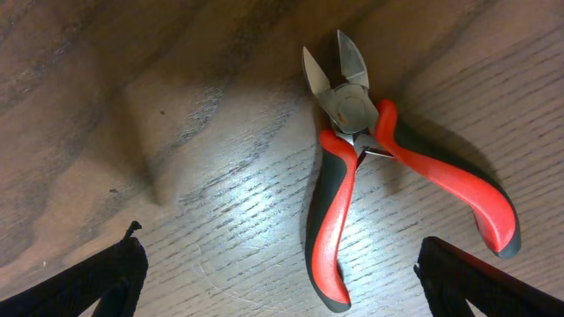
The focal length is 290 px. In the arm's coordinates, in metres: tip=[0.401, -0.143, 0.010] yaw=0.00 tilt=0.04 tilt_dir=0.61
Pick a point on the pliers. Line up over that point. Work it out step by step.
Pliers: at (357, 118)
Spot straight below the gripper: (277, 223)
Error right in the picture ≈ 0.023 m
Error up in the picture ≈ 0.047 m
Picture right, in the arm's axes = (cos(yaw), sin(yaw)) = (cos(0.00), sin(0.00)) = (1.000, 0.000)
Picture up, in the arm's axes = (-sin(yaw), cos(yaw)) = (0.000, 1.000)
Move = error right × picture right + error up × picture up = 0.023 × (1.000, 0.000) + 0.047 × (0.000, 1.000) = (0.023, 0.047) m
Target = tip + move = (0.401, -0.143) + (0.023, 0.047) = (0.424, -0.096) m
Distance to move = √(0.023² + 0.047²) = 0.052 m
Lined up already (within 0.02 m)? 0.052 ≥ 0.02, so no
